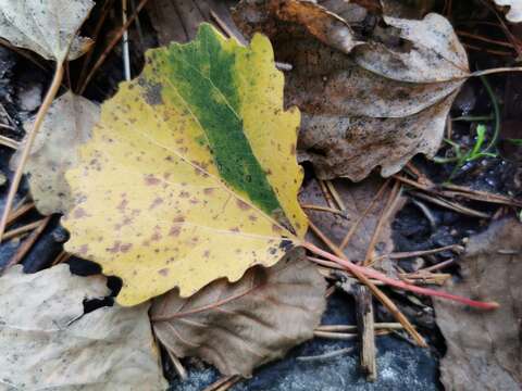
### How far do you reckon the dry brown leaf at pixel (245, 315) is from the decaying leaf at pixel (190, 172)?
3.0 cm

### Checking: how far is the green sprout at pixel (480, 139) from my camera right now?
14.6 cm

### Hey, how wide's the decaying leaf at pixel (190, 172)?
5.8 cm

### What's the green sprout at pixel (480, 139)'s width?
1.2 cm

